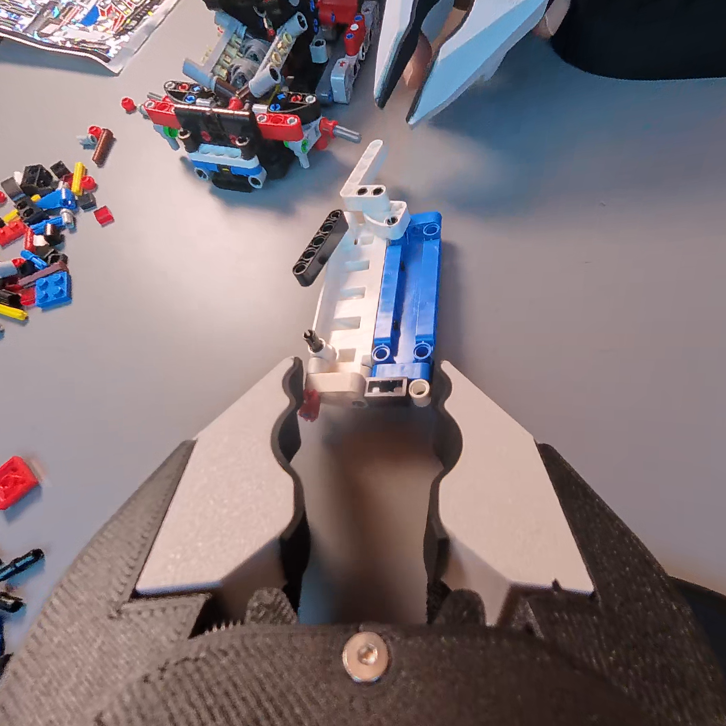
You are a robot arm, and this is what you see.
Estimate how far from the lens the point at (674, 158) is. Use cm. 19.6cm
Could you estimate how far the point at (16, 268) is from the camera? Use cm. 20.8cm
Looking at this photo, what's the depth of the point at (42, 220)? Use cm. 22.3cm
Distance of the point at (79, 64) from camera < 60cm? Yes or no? yes
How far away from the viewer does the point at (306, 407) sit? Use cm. 14.2cm
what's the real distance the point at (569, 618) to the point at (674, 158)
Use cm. 23.4cm
